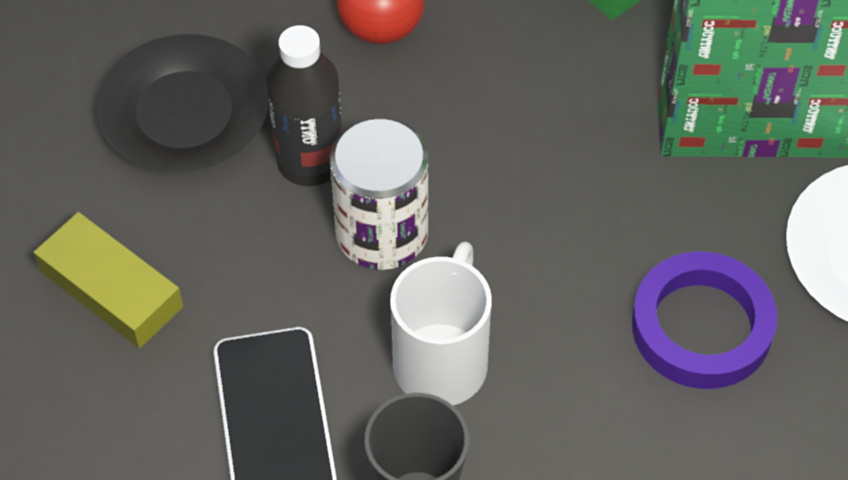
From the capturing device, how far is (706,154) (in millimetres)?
1536

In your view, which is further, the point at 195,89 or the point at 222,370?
the point at 195,89

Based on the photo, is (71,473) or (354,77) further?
(354,77)

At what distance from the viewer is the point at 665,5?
5.336 feet

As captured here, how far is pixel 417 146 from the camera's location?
4.629ft

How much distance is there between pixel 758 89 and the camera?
1461 mm

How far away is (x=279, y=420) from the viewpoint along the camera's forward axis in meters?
1.400

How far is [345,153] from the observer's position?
4.618 ft

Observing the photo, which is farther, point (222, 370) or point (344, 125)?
point (344, 125)

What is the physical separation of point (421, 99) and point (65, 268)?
33.4cm

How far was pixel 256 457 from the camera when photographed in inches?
54.48

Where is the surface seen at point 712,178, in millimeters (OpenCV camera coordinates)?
(236, -50, 1528)

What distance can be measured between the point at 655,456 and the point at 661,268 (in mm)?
153

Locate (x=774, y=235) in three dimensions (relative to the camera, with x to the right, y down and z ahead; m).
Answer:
(0.282, -0.004, 1.498)

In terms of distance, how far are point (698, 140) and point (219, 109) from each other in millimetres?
398

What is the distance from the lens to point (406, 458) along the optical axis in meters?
1.364

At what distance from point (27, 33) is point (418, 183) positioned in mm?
421
